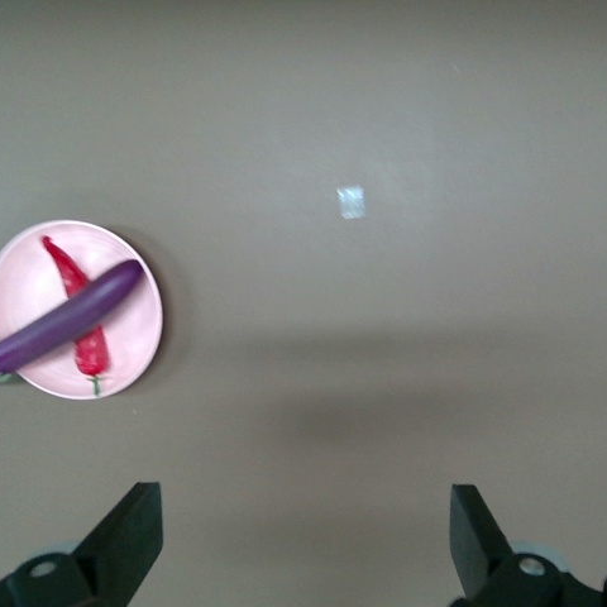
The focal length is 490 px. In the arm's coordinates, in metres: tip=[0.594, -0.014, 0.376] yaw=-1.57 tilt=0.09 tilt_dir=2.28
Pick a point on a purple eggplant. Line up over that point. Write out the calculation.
Purple eggplant: pixel (70, 321)
Going straight down, the gripper lands at: (353, 314)
Offset right in the image ≈ -0.296 m
Offset up in the image ≈ 0.003 m
Image right, in the arm's axes = (cos(yaw), sin(yaw)) = (cos(-1.57), sin(-1.57)) = (0.001, -1.000)
Image up, in the arm's axes = (-sin(yaw), cos(yaw)) = (1.000, 0.001)
Move = offset right × image right + offset up × image up = -0.296 × (0.001, -1.000) + 0.003 × (1.000, 0.001) = (0.003, 0.296) m
Goal = tip + move = (0.594, -0.014) + (0.003, 0.296) = (0.597, 0.282) m
Distance to move = √(0.003² + 0.296²) = 0.296 m
Lined up before moving (within 0.02 m)? 0.296 ≥ 0.02, so no
